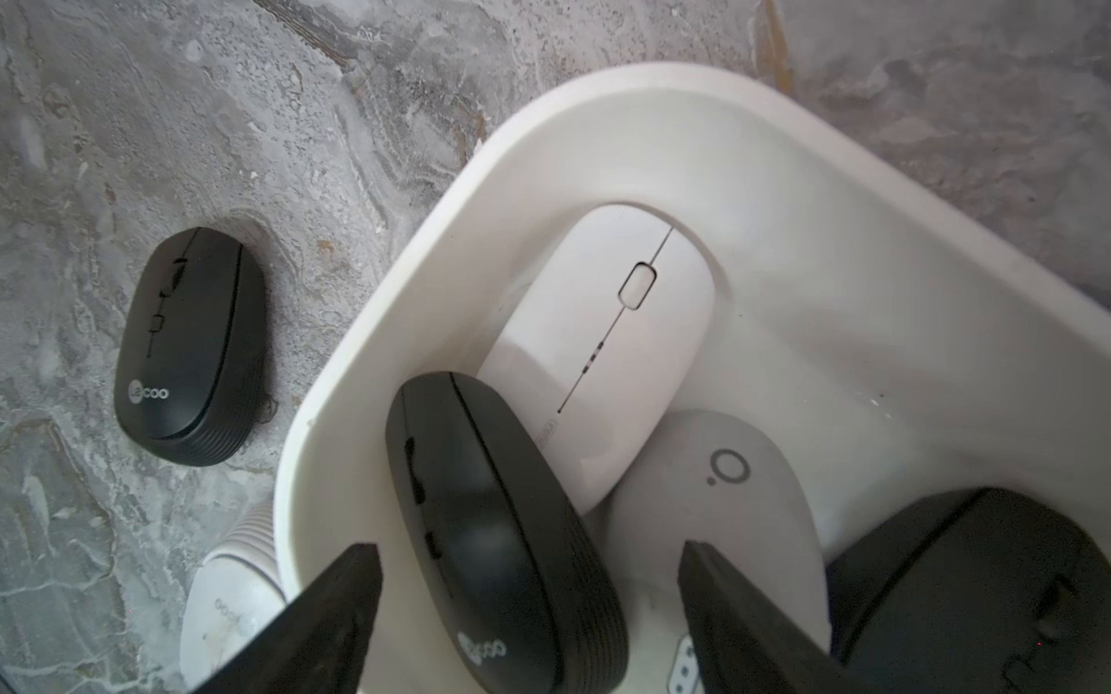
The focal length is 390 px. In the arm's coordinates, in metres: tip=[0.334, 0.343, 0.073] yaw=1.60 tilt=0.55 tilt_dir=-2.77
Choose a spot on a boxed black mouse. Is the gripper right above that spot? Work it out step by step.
Boxed black mouse: at (499, 529)
Spot straight below the gripper: (535, 563)
Error right in the picture ~ -0.008 m
Error up in the picture ~ 0.008 m
Picture right, in the arm's axes = (cos(yaw), sin(yaw)) = (cos(1.60), sin(1.60)) = (-0.029, 1.000)
Picture up, in the arm's axes = (-sin(yaw), cos(yaw)) = (-1.000, -0.029)
Move = error right * picture right + error up * picture up = -0.008 * (-0.029, 1.000) + 0.008 * (-1.000, -0.029) = (-0.008, -0.008) m
New position = tip + move = (0.334, 0.343) + (-0.008, -0.008) = (0.326, 0.335) m
Distance to move = sqrt((-0.008)**2 + (-0.008)**2) = 0.011 m
Lined up (within 0.02 m)? 0.011 < 0.02, so yes
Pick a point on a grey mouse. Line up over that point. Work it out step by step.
Grey mouse: at (721, 481)
Spot straight below the gripper: (535, 563)
Error right in the picture ~ 0.049 m
Error up in the picture ~ 0.014 m
Picture right, in the arm's axes = (cos(yaw), sin(yaw)) = (cos(1.60), sin(1.60)) = (-0.029, 1.000)
Picture up, in the arm's axes = (-sin(yaw), cos(yaw)) = (-1.000, -0.029)
Move = error right * picture right + error up * picture up = 0.049 * (-0.029, 1.000) + 0.014 * (-1.000, -0.029) = (-0.015, 0.049) m
New position = tip + move = (0.334, 0.343) + (-0.015, 0.049) = (0.319, 0.392) m
Distance to move = sqrt((-0.015)**2 + 0.049**2) = 0.051 m
Already lined up (within 0.02 m)? 0.051 >= 0.02, so no
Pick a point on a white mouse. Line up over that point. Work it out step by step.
White mouse: at (613, 336)
Spot straight below the gripper: (535, 563)
Error right in the picture ~ 0.019 m
Error up in the picture ~ 0.053 m
Picture right, in the arm's axes = (cos(yaw), sin(yaw)) = (cos(1.60), sin(1.60)) = (-0.029, 1.000)
Picture up, in the arm's axes = (-sin(yaw), cos(yaw)) = (-1.000, -0.029)
Move = error right * picture right + error up * picture up = 0.019 * (-0.029, 1.000) + 0.053 * (-1.000, -0.029) = (-0.054, 0.017) m
New position = tip + move = (0.334, 0.343) + (-0.054, 0.017) = (0.280, 0.360) m
Distance to move = sqrt((-0.054)**2 + 0.017**2) = 0.057 m
Already lined up (within 0.02 m)? 0.057 >= 0.02, so no
